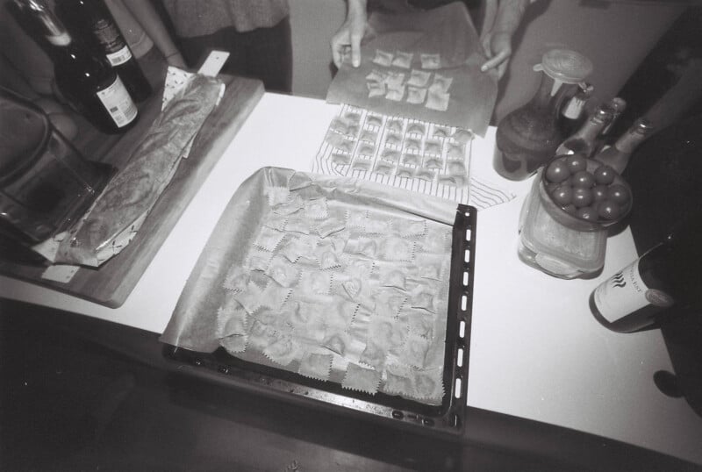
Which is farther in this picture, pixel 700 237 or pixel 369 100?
pixel 369 100

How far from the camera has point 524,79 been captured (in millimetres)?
1634

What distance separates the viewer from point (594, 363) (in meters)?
0.62

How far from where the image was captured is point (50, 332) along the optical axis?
1.19m

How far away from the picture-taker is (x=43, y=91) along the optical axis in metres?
1.09

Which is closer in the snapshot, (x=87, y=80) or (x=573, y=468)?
(x=573, y=468)

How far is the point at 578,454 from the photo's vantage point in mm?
580

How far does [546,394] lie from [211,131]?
37.4 inches

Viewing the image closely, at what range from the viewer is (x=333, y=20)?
1.74 metres

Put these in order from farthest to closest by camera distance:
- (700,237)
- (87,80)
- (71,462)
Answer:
(71,462)
(87,80)
(700,237)

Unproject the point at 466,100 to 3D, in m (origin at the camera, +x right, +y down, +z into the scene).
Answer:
(0.33, -0.39, 0.99)

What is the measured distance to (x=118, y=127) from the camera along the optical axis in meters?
0.89

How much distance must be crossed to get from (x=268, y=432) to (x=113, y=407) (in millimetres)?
514

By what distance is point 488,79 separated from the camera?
1.03m

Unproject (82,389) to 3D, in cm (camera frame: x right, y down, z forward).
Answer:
(-86, 50, 111)

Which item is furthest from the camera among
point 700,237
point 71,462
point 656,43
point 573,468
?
point 656,43

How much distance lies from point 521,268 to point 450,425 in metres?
0.36

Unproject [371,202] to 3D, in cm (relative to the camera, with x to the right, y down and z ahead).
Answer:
(5, -8, 78)

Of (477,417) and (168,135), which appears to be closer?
(477,417)

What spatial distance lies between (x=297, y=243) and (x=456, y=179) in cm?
41

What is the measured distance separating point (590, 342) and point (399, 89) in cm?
80

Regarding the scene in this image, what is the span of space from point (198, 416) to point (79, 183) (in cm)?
72

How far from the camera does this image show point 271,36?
4.25 ft
